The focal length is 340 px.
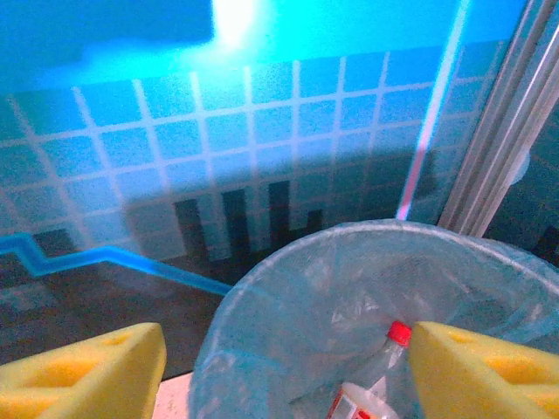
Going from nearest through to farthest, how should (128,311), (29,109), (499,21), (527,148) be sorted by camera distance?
(29,109)
(499,21)
(527,148)
(128,311)

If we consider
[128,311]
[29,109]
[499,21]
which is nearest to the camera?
[29,109]

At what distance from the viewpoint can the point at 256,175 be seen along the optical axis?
0.993 ft

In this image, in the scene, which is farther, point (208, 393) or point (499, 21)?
point (499, 21)

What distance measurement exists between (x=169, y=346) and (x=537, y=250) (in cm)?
42.9

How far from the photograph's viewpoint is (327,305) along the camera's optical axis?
29.1cm

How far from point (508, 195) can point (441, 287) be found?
6.00 inches

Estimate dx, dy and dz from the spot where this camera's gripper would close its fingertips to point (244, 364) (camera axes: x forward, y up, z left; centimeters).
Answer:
(11.7, -5.9, 2.4)

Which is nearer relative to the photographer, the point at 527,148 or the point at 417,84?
the point at 417,84

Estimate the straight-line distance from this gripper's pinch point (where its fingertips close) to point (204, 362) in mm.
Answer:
127

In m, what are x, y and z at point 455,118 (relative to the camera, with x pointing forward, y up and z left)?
(0.328, 0.092, -0.169)

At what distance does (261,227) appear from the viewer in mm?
346

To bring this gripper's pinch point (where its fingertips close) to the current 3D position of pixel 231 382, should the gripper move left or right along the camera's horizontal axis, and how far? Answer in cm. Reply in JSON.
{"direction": "left", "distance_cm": 3.0}

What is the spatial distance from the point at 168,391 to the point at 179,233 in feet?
0.88

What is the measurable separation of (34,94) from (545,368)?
0.899 feet

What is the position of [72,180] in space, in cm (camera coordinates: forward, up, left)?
(25.5, 2.5, 15.7)

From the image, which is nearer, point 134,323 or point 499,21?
point 499,21

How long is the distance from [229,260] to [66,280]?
0.497 feet

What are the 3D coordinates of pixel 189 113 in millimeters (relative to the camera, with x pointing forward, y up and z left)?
(250, 73, 67)

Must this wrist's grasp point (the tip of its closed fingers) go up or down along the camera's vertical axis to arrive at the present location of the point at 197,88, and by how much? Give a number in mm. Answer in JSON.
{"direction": "up", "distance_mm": 122}

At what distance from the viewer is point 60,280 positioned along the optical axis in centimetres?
30.9

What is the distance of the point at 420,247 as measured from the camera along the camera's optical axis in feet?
0.94

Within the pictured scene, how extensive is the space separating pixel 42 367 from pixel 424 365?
8.6cm

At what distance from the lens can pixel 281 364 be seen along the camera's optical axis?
257 millimetres

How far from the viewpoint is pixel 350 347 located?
0.32m

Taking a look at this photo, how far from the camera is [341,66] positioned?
0.26 meters

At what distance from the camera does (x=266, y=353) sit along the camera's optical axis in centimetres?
23.9
